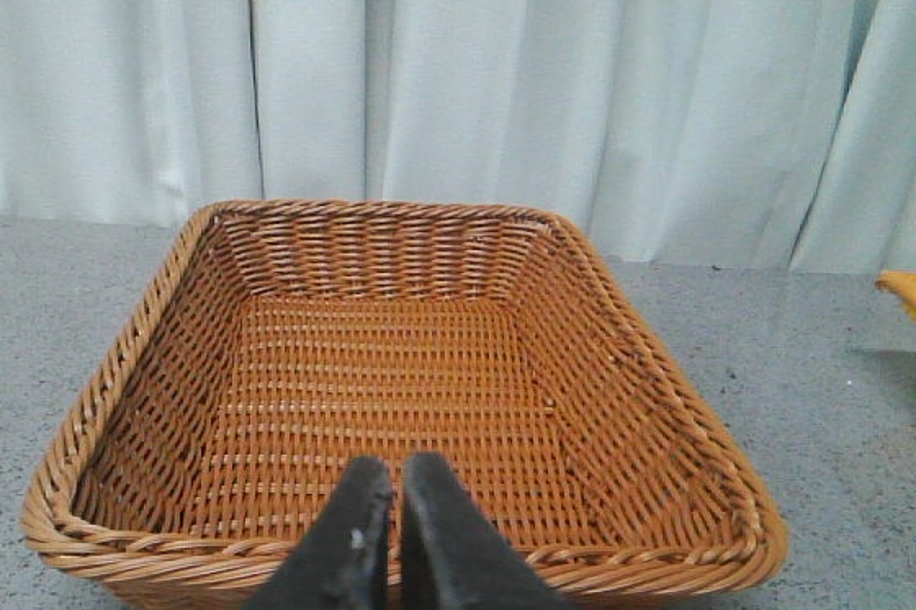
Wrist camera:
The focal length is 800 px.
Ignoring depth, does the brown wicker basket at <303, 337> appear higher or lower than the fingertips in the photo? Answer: The brown wicker basket at <303, 337> is higher in the photo.
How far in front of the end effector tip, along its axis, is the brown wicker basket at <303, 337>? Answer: About 34.2 centimetres along the axis.
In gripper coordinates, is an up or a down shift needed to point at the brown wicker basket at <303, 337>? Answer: In the gripper's own frame, the vertical direction toward the brown wicker basket at <303, 337> is down.
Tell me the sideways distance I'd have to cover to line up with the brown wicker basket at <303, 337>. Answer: Roughly 4.8 centimetres left for the brown wicker basket at <303, 337>.
